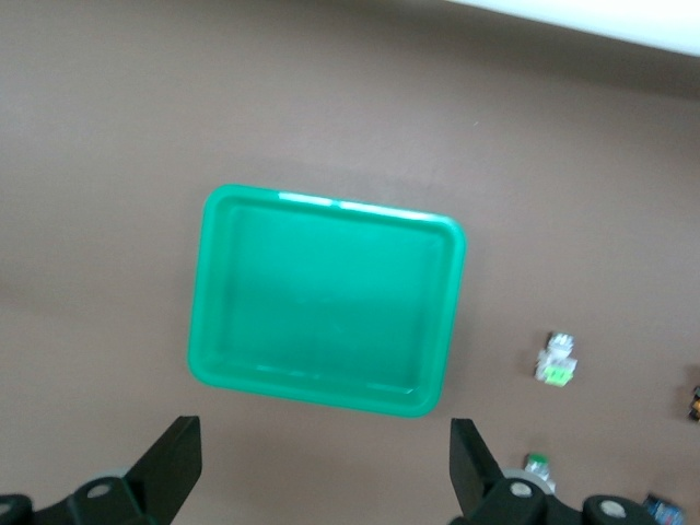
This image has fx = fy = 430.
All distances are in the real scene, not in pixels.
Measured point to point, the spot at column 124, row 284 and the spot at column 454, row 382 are 0.474m apart.
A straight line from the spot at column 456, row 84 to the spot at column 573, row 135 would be 0.161m long.
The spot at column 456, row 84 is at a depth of 0.530m.
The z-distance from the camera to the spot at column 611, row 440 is 0.583m.
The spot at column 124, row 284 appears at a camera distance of 0.582m.
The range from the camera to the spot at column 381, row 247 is 0.560m.
